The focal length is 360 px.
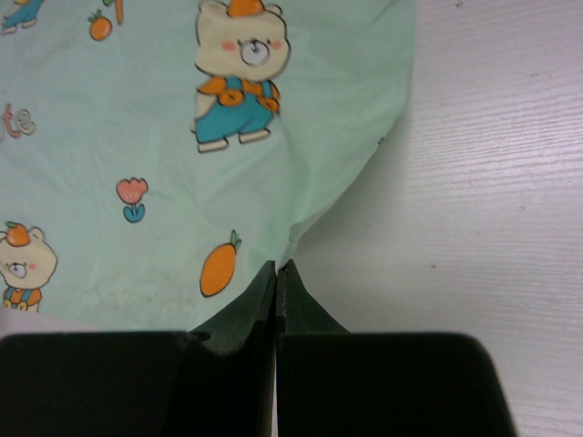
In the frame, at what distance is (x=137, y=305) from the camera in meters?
0.28

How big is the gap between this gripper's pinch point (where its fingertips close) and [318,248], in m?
0.09

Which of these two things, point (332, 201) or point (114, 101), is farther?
point (114, 101)

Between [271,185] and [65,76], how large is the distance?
24.5 centimetres

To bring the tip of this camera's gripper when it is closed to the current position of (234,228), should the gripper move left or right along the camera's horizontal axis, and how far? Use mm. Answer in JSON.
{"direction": "left", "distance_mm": 35}

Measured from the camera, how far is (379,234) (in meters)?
0.22

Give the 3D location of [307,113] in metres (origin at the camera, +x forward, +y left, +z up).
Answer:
(0.222, -0.009, 0.067)

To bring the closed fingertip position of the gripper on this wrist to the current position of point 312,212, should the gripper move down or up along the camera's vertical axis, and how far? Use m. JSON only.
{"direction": "up", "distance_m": 0.024}

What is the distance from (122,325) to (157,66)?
20.7 cm

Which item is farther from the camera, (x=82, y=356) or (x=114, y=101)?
(x=114, y=101)

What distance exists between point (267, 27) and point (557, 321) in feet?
0.80

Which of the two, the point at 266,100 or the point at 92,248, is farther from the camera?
the point at 92,248

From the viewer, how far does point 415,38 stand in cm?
21.3

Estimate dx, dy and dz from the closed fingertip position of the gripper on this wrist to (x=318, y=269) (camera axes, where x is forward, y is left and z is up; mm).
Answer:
(91, -22, -13)

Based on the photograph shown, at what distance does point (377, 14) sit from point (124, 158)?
8.51 inches

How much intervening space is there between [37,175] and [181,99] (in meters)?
0.18

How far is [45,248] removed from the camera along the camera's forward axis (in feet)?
1.10

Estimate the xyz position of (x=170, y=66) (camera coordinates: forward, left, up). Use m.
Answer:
(0.273, 0.094, 0.118)

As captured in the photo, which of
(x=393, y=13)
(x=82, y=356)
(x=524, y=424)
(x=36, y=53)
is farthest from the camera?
(x=36, y=53)

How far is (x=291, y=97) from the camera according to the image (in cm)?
22.8

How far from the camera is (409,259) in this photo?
0.21 m

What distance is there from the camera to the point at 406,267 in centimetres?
21.5

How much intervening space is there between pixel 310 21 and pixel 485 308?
7.97 inches

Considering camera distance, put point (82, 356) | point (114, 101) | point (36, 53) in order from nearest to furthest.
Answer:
point (82, 356), point (114, 101), point (36, 53)

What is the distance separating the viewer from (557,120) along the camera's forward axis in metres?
0.18

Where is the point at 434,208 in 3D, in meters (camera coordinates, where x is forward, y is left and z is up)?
(0.208, -0.082, 0.008)

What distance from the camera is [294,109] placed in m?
0.23
